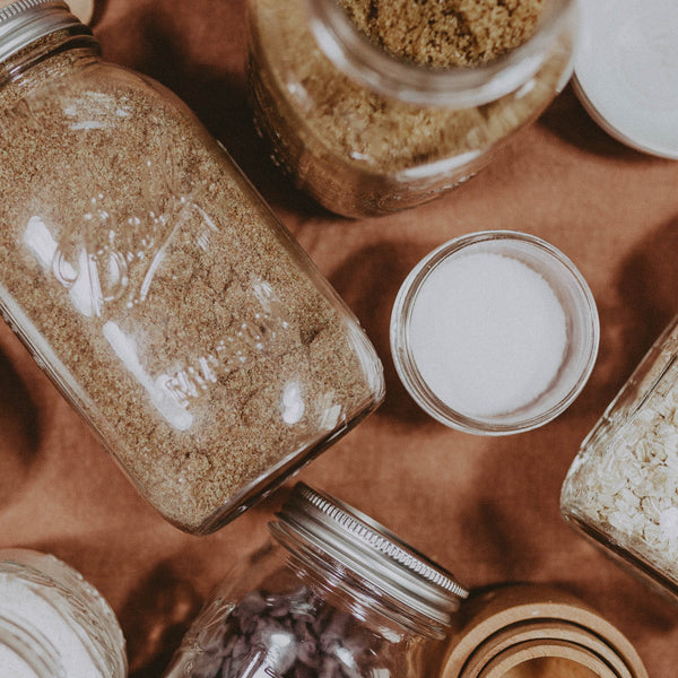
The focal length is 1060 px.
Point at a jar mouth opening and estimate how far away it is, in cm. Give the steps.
Pixel: (573, 321)
Endpoints: (399, 373), (593, 298)
Size in pixels = √((593 − 399)² + (373 − 298)²) = 208 px
Real size ≈ 7.4 cm
Distance = focal length × real size ÷ size in pixels = 1060 × 7.4 ÷ 208 = 37.7 cm
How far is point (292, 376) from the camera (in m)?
0.340
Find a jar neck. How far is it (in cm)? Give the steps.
Pixel: (354, 591)
Endpoints: (270, 528), (440, 639)
Size in pixels = √((440 − 270)² + (639 − 528)²) = 203 px
Real size ≈ 7.0 cm
Distance = focal length × real size ÷ size in pixels = 1060 × 7.0 ÷ 203 = 36.6 cm
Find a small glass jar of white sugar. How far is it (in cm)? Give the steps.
Pixel: (495, 332)
Endpoints: (393, 359), (594, 305)
Size in pixels = √((594 − 393)² + (359 − 305)²) = 208 px
Real size ≈ 7.5 cm
Distance = focal length × real size ÷ size in pixels = 1060 × 7.5 ÷ 208 = 38.2 cm
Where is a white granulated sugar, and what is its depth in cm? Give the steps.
Pixel: (487, 333)
Endpoints: (467, 254), (506, 411)
Size in pixels = √((506 − 467)² + (411 − 254)²) = 162 px
Real size ≈ 5.9 cm
Distance = focal length × real size ÷ size in pixels = 1060 × 5.9 ÷ 162 = 38.6 cm
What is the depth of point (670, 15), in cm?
39.8
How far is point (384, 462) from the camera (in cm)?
40.2
